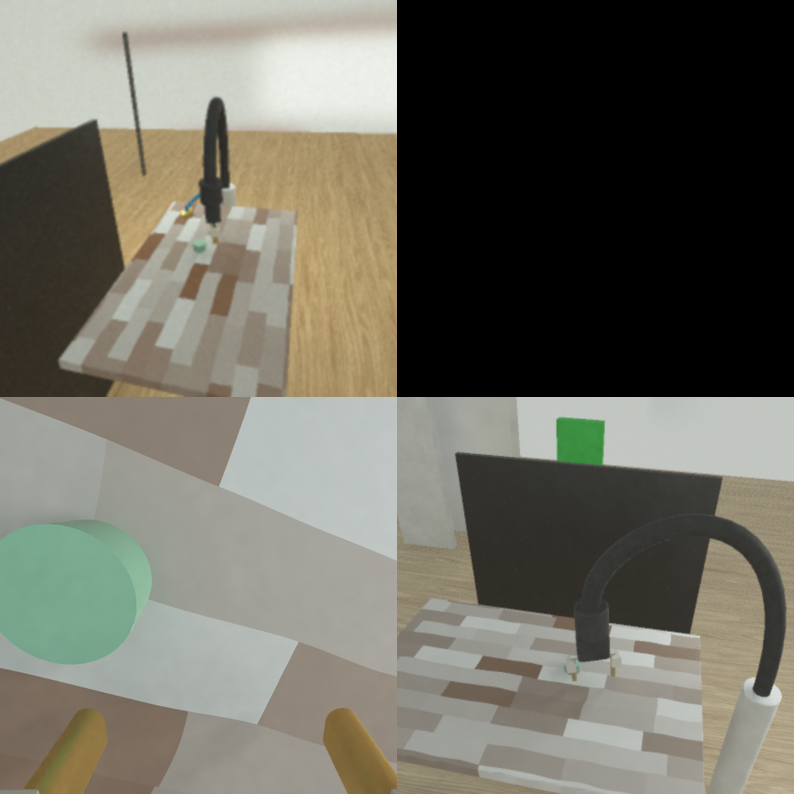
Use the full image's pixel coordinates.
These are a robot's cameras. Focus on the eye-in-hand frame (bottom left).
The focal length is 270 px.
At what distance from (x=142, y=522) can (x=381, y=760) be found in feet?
0.36

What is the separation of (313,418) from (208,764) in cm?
16.0

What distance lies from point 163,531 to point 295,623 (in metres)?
0.07

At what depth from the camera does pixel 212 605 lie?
11.1 centimetres

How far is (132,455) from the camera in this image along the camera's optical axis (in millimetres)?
94

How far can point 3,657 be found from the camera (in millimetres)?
119

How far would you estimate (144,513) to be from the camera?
10.0 cm

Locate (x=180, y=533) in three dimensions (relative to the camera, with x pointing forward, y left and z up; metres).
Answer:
(0.102, 0.006, 0.024)

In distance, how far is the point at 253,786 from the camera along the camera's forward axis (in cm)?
14.4

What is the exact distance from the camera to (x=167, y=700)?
126 mm

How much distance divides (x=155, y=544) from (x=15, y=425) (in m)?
0.06

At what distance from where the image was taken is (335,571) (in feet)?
0.35

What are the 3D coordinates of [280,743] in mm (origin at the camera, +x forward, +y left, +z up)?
(134, -42, -76)

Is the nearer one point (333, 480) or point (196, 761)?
point (333, 480)

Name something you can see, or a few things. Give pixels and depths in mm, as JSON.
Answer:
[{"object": "cylinder", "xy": [66, 589], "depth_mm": 81}]

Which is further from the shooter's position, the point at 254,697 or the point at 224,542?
the point at 254,697

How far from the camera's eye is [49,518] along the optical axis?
10.1 cm
